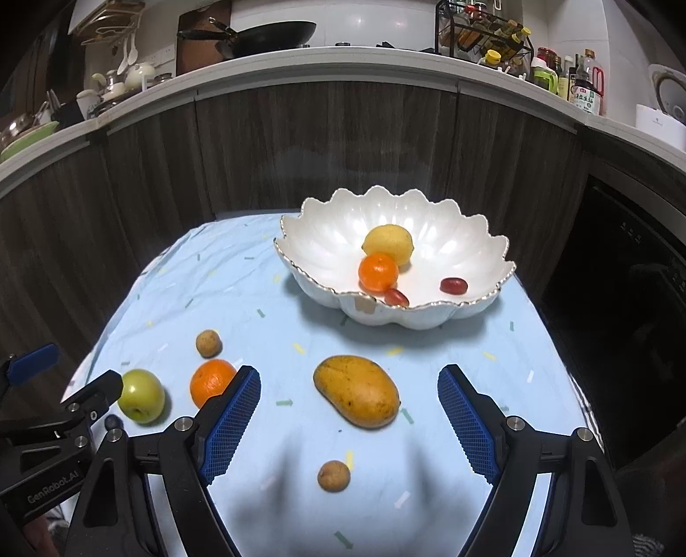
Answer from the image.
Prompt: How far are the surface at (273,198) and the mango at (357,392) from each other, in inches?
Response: ~21.7 inches

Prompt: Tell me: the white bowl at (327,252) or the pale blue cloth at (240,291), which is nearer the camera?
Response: the pale blue cloth

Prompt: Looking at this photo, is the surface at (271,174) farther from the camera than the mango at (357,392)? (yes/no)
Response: yes

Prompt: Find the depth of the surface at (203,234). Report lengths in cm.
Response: ~44.0 centimeters

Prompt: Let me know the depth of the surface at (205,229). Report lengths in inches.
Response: ~17.9 inches

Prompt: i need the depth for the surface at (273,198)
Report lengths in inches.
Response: ~24.5 inches

